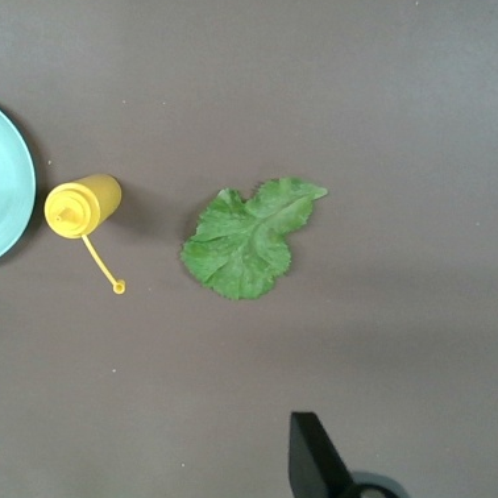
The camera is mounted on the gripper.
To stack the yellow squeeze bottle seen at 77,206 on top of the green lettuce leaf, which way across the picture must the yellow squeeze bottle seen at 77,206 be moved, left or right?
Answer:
right
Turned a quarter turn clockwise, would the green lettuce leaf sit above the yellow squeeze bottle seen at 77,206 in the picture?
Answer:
no
